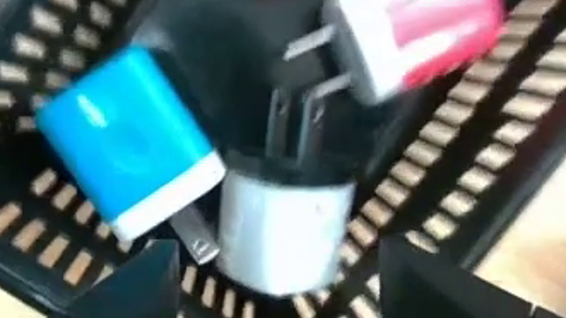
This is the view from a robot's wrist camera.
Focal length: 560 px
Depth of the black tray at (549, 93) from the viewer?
Maybe 0.134 meters.
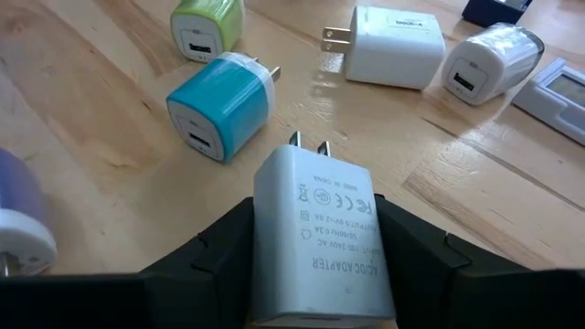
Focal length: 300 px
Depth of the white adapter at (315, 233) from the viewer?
Maybe 0.082 meters.
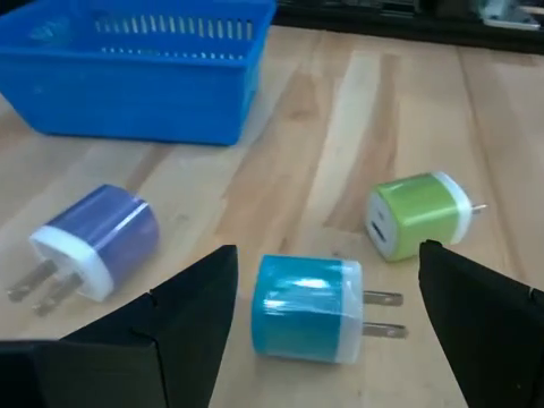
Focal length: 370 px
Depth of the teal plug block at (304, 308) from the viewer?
Maybe 0.113 meters.
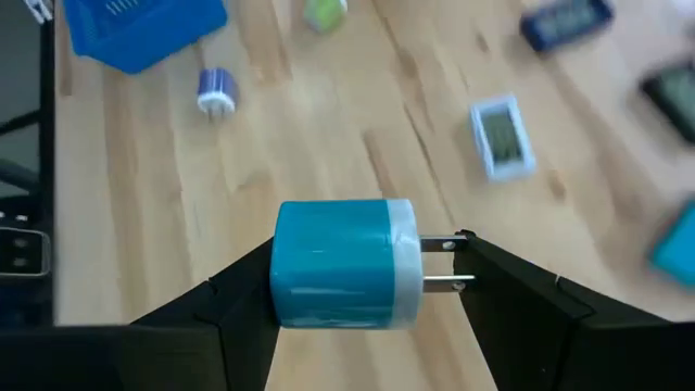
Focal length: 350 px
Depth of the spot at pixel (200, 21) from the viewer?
Maybe 0.359 meters.
